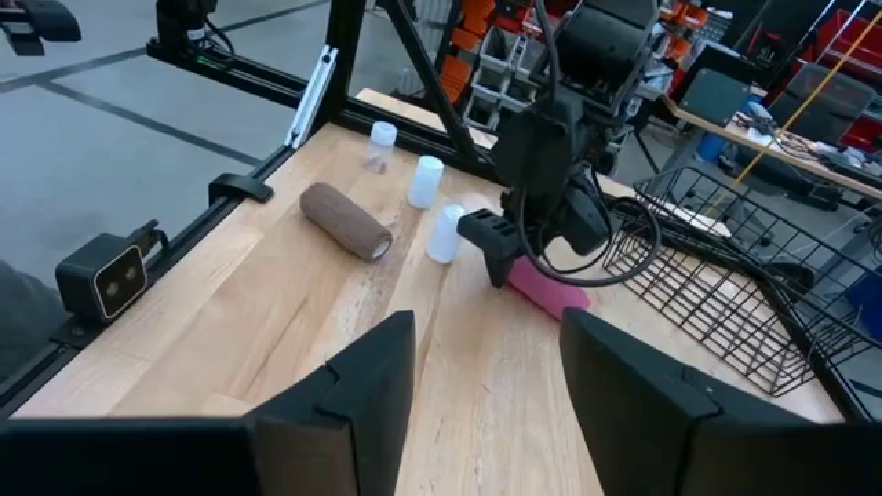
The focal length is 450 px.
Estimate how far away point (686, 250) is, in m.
0.704
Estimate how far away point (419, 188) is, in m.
0.552
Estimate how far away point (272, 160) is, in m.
0.544
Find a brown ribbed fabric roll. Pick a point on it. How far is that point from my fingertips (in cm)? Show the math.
Where the fingertips would meet: pixel (485, 327), depth ≈ 10.9 cm
Brown ribbed fabric roll: pixel (332, 211), depth ≈ 45.8 cm
Forward = object depth − fingertip depth = 45.8 − 10.9 = 34.9 cm
Right of the fingertips ≈ -12.3 cm
Down from the fingertips ≈ -6.0 cm
Straight-line distance = √(forward² + right² + down²) = √(34.9² + (-12.3)² + (-6.0)²) = 37.5 cm
